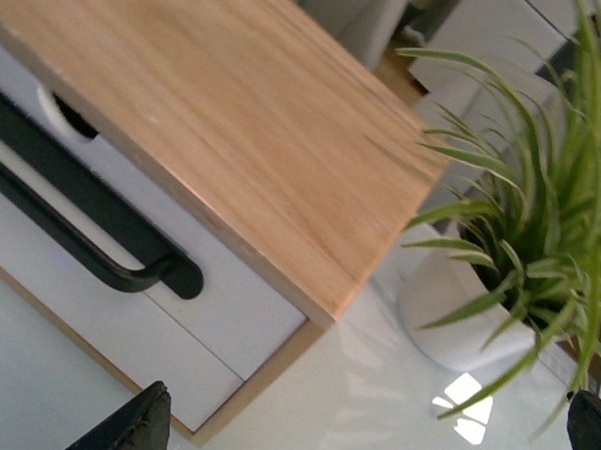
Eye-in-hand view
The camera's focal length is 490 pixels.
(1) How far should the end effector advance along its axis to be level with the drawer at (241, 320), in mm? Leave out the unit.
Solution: 150
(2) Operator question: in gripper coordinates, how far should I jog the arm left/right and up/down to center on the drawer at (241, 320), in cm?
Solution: 5.8 left, 7.7 down
